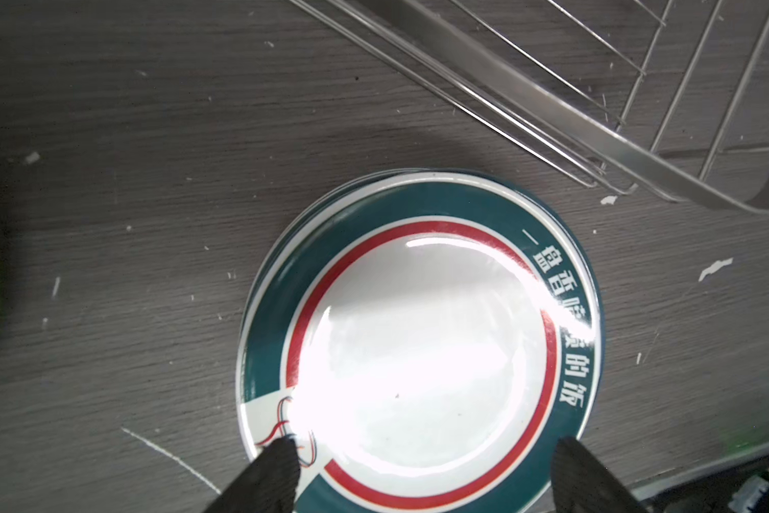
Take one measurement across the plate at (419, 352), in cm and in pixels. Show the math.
Actual size: about 18.2 cm
Opposite edges: (239, 351), (599, 377)
Size in the image = sqrt((599 - 239)^2 + (377 - 351)^2) = 361 px
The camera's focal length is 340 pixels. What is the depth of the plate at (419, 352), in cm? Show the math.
Depth = focal length * actual size / size in the image = 340 * 18.2 / 361 = 17.1 cm
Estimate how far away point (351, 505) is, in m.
0.174
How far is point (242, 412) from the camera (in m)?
0.149
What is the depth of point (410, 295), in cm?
17.6
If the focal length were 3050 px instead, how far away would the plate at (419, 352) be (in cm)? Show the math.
Depth = focal length * actual size / size in the image = 3050 * 18.2 / 361 = 153.8 cm
